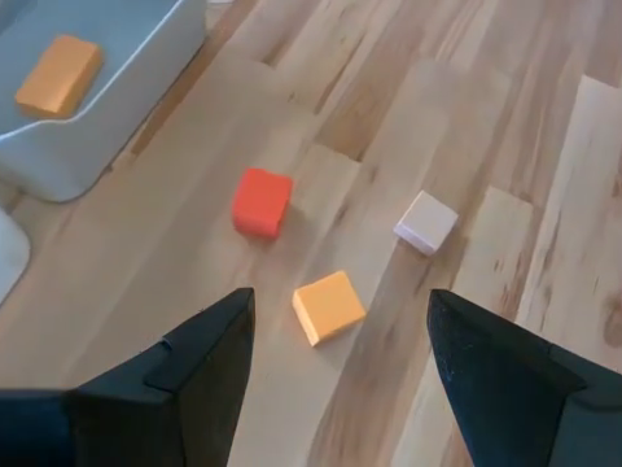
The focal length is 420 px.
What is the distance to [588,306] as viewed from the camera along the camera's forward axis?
278 millimetres

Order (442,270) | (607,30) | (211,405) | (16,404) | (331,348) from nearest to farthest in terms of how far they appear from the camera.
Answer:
(16,404) < (211,405) < (331,348) < (442,270) < (607,30)

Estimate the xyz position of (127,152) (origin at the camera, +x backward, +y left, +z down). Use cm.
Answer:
(-28.1, 12.3, -5.4)

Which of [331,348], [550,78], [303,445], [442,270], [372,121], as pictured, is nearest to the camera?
[303,445]

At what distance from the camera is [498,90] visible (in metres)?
0.340

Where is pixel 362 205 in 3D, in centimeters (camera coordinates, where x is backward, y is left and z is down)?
(-28.7, -3.5, -1.9)

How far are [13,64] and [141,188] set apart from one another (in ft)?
0.441

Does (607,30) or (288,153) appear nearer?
(288,153)

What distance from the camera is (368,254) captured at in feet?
0.900

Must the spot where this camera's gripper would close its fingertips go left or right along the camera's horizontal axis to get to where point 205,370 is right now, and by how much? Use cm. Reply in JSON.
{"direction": "left", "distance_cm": 2.7}

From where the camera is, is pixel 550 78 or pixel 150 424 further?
pixel 550 78

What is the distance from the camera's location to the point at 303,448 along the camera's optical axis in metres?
0.227

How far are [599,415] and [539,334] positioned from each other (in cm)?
24.5

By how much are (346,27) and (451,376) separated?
0.324 metres

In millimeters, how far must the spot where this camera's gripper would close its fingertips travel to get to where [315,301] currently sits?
120

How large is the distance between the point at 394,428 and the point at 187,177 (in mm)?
202

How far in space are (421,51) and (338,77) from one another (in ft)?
0.257

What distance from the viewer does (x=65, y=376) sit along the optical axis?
0.226 m

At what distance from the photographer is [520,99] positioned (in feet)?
1.113

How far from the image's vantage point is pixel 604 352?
26.7cm

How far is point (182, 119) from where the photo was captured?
295mm

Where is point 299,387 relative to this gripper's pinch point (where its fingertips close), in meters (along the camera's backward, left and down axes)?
(-0.129, 0.016, 0.068)

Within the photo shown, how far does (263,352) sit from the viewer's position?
244mm

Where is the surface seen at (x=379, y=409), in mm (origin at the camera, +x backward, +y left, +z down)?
(-239, -39, 101)

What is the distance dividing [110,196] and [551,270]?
29.7 centimetres

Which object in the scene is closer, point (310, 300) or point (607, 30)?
point (310, 300)

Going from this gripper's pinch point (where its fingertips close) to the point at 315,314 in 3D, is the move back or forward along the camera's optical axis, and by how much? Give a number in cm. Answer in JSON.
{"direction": "forward", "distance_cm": 11.6}
